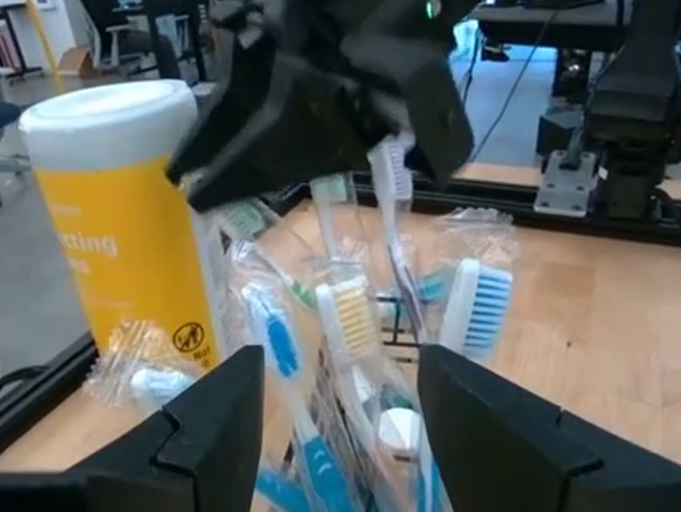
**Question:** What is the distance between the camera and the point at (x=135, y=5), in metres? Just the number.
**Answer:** 4.035

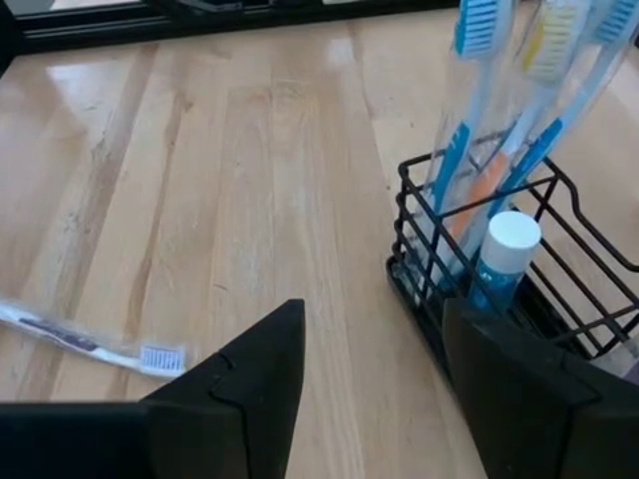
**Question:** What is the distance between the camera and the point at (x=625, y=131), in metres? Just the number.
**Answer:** 0.371

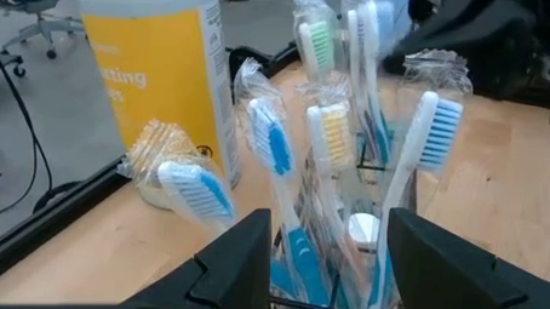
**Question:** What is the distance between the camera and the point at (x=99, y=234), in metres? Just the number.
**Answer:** 0.363

